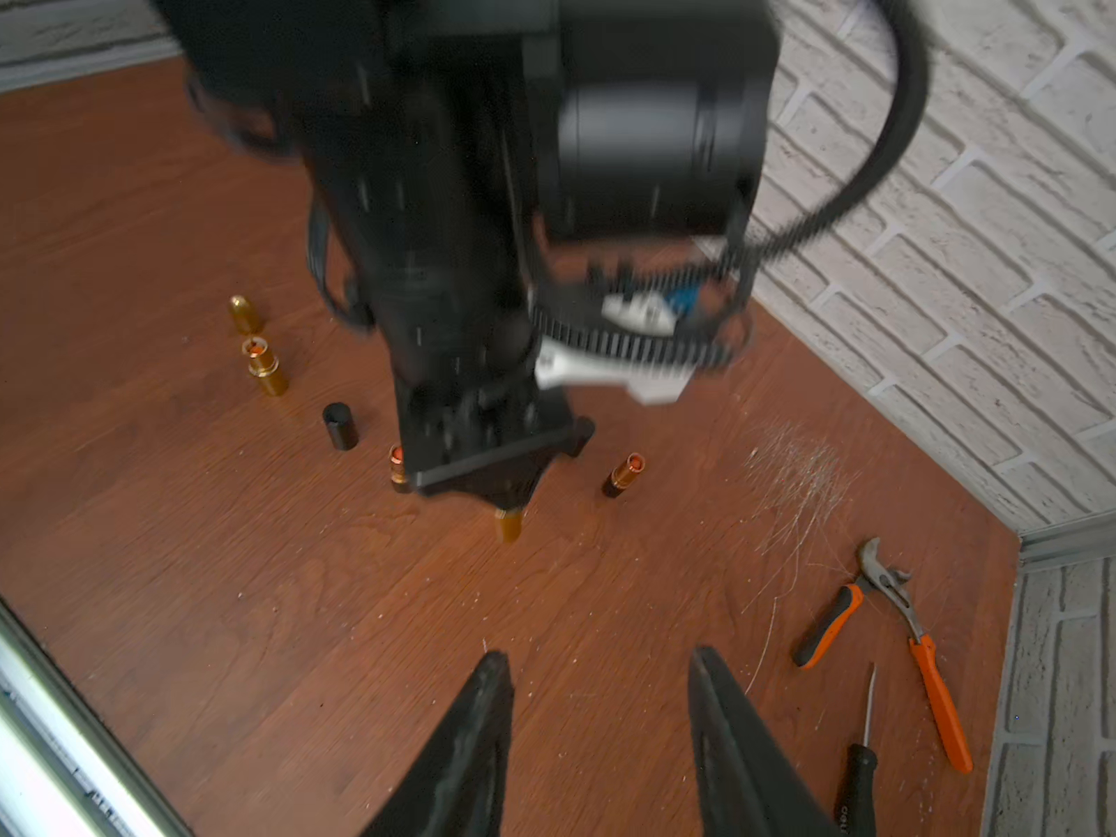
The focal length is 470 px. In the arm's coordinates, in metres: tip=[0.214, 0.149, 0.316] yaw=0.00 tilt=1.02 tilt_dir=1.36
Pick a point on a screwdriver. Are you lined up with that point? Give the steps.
Screwdriver: at (858, 786)
Going straight down, the gripper lands at: (472, 691)
Offset right in the picture ≈ 0.330 m
Offset up in the picture ≈ -0.062 m
Picture right, in the arm's axes = (cos(yaw), sin(yaw)) = (cos(0.00), sin(0.00)) = (1.000, 0.000)
Picture up, in the arm's axes = (-sin(yaw), cos(yaw)) = (0.000, 1.000)
Move = offset right · picture right + offset up · picture up = 0.330 · (1.000, 0.000) + (-0.062) · (0.000, 1.000) = (0.330, -0.062) m
Target = tip + move = (0.214, 0.149) + (0.330, -0.062) = (0.544, 0.087) m
Length of the move = √(0.330² + (-0.062)²) = 0.336 m
Lined up (within 0.02 m)? 0.336 ≥ 0.02, so no
